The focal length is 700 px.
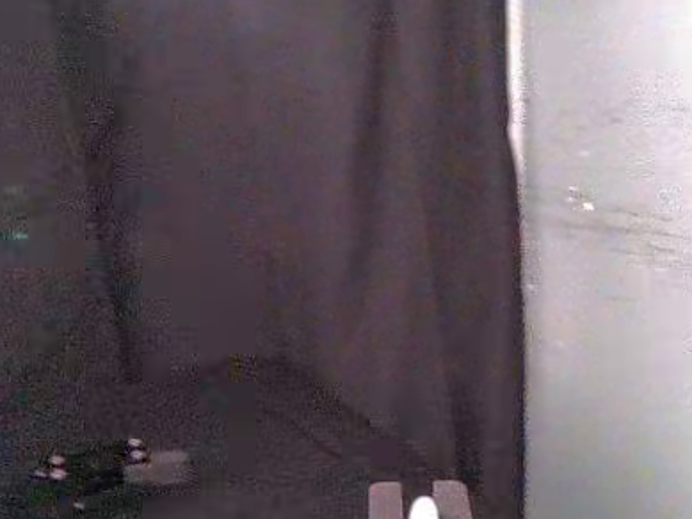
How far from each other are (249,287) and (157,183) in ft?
0.55

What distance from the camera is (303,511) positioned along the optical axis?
57.1 cm

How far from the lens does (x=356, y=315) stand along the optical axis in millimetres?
895

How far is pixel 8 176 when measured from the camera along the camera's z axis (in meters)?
0.72

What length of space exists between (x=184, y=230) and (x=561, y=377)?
1.611 feet

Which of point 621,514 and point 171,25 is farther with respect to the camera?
point 621,514

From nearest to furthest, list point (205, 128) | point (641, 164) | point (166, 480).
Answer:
1. point (166, 480)
2. point (641, 164)
3. point (205, 128)

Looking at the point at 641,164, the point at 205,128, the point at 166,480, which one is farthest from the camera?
the point at 205,128

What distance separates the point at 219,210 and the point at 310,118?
152mm

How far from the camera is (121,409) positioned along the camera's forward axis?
0.77m

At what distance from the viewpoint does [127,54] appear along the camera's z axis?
745mm

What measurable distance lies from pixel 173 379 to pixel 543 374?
459mm

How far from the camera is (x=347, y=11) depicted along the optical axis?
79.0cm

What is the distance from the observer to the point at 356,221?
0.86 meters

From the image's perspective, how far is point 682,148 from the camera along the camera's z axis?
2.194ft

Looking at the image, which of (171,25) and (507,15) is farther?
(507,15)

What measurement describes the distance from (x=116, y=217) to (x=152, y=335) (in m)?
0.15

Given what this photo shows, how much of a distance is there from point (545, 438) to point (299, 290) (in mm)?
372

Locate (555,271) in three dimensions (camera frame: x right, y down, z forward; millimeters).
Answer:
(254, 14, 840)

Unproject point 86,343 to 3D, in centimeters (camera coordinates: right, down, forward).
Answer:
(-29.6, 9.6, 80.9)

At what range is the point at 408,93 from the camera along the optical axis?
82.3 cm

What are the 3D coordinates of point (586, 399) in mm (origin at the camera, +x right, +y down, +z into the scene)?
(288, 167, 835)
